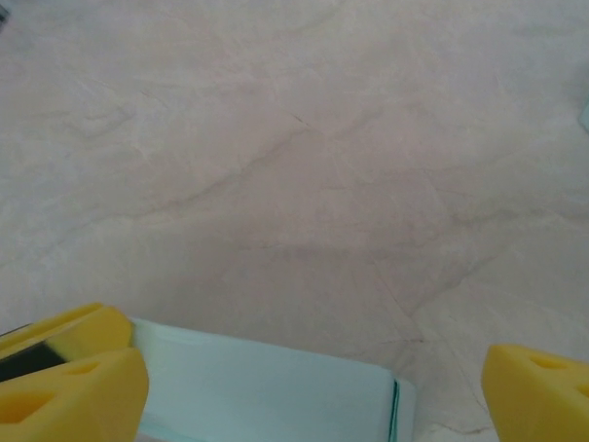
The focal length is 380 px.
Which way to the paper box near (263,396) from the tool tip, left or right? Left.
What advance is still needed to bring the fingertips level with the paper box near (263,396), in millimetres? 34 mm.
